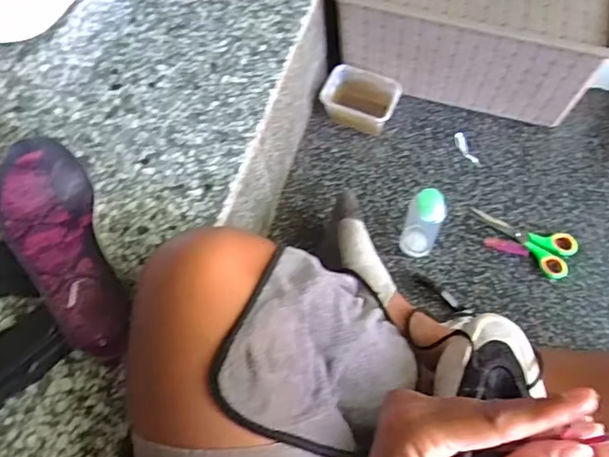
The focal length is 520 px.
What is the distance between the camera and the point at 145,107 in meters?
0.613

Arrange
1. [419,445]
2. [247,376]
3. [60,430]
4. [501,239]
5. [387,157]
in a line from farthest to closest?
[387,157]
[501,239]
[60,430]
[247,376]
[419,445]

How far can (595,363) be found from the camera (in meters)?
0.510

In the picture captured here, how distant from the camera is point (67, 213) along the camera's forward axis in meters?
0.545

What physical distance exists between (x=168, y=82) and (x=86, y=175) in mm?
146

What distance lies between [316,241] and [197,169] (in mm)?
209

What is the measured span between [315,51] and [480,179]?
305 millimetres

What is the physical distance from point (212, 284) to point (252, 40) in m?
0.356

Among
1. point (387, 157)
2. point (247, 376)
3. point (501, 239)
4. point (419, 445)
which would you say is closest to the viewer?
point (419, 445)

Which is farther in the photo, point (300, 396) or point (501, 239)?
point (501, 239)

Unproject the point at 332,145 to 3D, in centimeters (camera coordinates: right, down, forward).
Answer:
(4.4, -12.6, 78.3)

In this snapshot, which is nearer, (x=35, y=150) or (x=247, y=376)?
(x=247, y=376)

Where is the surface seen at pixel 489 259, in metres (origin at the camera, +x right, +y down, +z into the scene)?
(0.254, 0.042, 0.691)

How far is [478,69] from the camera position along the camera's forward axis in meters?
0.713

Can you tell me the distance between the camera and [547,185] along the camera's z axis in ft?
2.409

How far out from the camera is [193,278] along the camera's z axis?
16.75 inches

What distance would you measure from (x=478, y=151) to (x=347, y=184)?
0.686 ft

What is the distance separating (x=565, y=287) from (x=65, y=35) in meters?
0.718

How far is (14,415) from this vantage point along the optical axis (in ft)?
1.572

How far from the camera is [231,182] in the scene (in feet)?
1.857

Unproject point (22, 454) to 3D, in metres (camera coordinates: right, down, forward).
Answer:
(-0.232, 0.186, 0.467)

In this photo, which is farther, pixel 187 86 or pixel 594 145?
pixel 594 145

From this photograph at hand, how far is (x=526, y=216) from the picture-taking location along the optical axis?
716 mm
